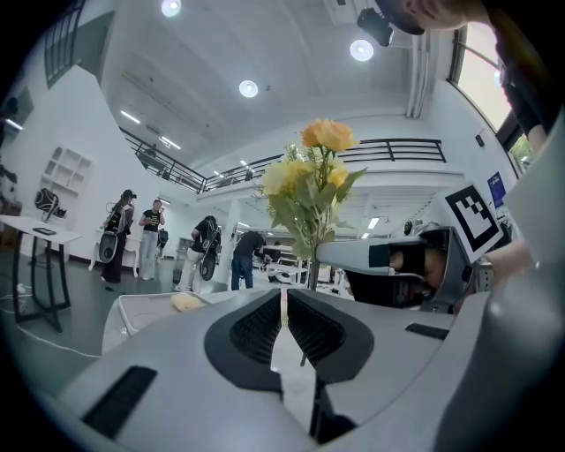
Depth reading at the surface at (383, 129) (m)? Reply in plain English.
The estimated depth of the surface at (383, 129) from the camera is 2.52m.
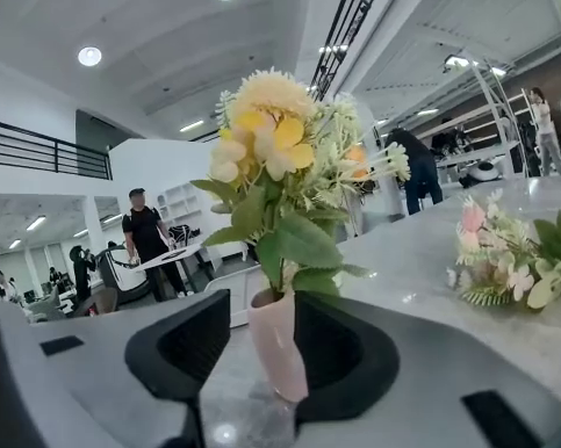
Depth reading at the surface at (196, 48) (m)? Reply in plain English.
The estimated depth of the surface at (196, 48) from the camera is 2.62m.
